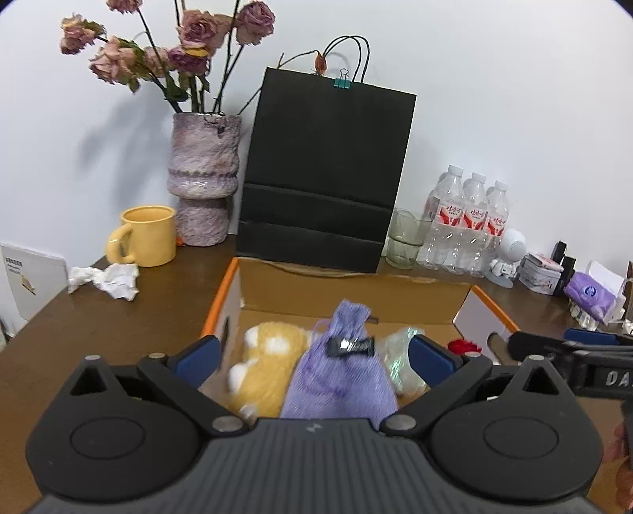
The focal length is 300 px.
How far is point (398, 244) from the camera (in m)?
0.58
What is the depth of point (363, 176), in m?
0.46
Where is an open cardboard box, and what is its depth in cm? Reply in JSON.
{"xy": [356, 289], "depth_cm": 36.9}
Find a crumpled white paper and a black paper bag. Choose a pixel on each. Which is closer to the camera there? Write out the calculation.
Crumpled white paper: at (107, 279), depth ≈ 33.8 cm
Black paper bag: at (325, 166), depth ≈ 46.0 cm
Compare the depths: 33.8 < 46.0
Answer: crumpled white paper
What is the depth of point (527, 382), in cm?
6.8
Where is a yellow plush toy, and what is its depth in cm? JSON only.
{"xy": [269, 364], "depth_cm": 21.8}
